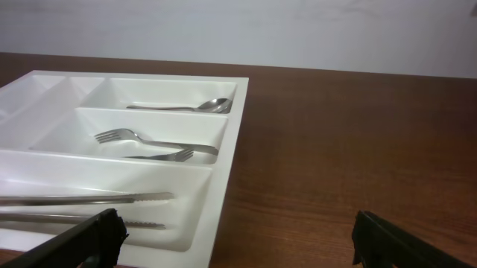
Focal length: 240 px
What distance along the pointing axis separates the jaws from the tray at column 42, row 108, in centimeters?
30.1 centimeters

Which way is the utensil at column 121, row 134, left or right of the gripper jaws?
left

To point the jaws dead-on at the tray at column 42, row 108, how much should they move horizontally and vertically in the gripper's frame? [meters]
left: 0.322 meters, down: 0.055 meters

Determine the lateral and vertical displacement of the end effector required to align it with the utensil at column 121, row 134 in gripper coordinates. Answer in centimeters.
left: 18.7 centimeters, down: 9.2 centimeters

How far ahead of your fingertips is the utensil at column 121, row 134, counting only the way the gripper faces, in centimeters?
28.0 centimeters

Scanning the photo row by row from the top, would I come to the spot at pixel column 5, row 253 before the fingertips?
no

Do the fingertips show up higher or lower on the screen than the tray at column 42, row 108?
lower

